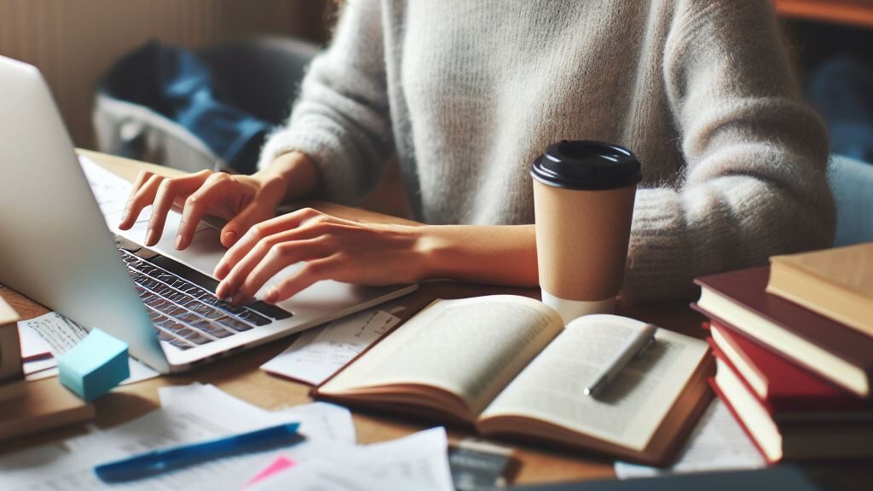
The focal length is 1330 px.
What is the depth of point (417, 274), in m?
1.15
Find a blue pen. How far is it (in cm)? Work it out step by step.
Pixel: (197, 453)
Endpoints: (96, 474), (298, 433)
Size in pixels = √((298 − 96)² + (474 − 433)²) = 206 px
Real size ≈ 13.8 cm
Depth = focal length × real size / size in pixels = 1330 × 13.8 / 206 = 89.1 cm
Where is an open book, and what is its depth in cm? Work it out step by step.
Pixel: (533, 376)
Endpoints: (316, 389), (703, 396)
Size in pixels = √((703 − 316)² + (396 − 389)²) = 387 px
Real size ≈ 27.7 cm
Depth = focal length × real size / size in pixels = 1330 × 27.7 / 387 = 95.2 cm
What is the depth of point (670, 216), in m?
1.12
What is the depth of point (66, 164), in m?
0.95
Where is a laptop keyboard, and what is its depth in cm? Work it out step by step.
Pixel: (192, 307)
Endpoints: (122, 259), (286, 317)
Size in pixels = √((286 − 122)² + (317 − 259)²) = 174 px
Real size ≈ 14.0 cm
Depth = focal length × real size / size in pixels = 1330 × 14.0 / 174 = 107.0 cm
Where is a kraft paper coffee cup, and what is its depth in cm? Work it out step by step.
Pixel: (583, 222)
Endpoints: (578, 315), (588, 141)
Size in pixels = √((588 − 578)² + (315 − 141)²) = 174 px
Real size ≈ 13.6 cm
Depth = focal length × real size / size in pixels = 1330 × 13.6 / 174 = 104.0 cm
